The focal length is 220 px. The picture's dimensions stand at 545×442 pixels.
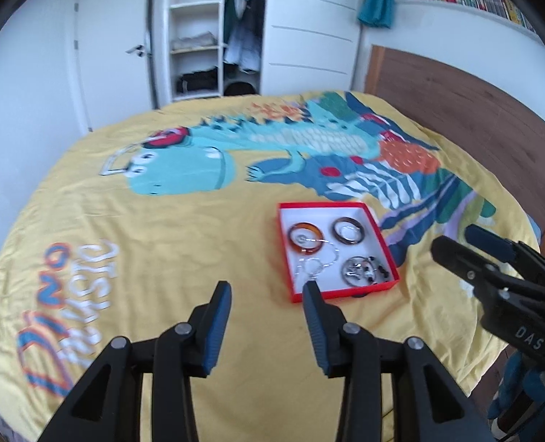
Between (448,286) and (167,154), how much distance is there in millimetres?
865

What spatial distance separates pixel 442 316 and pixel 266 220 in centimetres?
42.9

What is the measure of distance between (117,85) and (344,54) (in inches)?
76.20

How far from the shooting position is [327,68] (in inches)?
53.65

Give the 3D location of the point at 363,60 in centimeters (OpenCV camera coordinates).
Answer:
(71.6, -125.8, 129.6)

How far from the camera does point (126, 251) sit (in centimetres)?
38.4

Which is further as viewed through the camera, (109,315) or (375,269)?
(375,269)

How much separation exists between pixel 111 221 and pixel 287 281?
1.404 ft

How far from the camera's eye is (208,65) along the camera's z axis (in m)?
1.445

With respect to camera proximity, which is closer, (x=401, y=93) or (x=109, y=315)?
(x=109, y=315)

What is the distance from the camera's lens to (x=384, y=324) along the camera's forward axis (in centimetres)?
31.6

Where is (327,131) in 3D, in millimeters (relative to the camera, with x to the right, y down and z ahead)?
(227, -368, 840)

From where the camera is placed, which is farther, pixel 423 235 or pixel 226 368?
pixel 423 235

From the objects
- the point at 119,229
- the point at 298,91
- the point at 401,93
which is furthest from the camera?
the point at 298,91

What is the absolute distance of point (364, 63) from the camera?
1295 mm

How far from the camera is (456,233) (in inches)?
17.69

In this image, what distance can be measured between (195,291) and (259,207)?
233mm

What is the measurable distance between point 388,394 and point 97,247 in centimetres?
62.0

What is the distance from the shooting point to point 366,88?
1.294 m

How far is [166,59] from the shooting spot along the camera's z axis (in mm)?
1055

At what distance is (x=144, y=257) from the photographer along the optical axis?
0.383 m

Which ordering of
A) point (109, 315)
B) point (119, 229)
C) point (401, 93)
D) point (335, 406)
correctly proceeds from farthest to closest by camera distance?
point (401, 93) → point (119, 229) → point (109, 315) → point (335, 406)

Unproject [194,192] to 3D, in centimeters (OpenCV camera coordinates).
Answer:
(-18.9, -7.0, 51.6)
